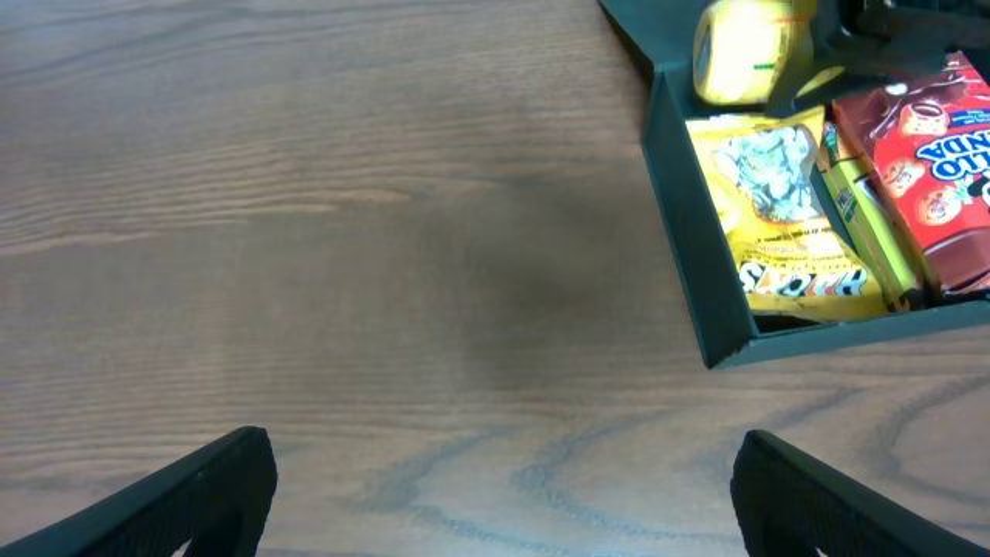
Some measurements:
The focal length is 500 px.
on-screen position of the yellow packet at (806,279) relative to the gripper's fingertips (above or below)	above
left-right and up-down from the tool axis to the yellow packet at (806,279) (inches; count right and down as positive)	[7.4, 2.4]
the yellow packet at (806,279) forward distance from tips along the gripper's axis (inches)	8.0
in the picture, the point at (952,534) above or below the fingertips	below
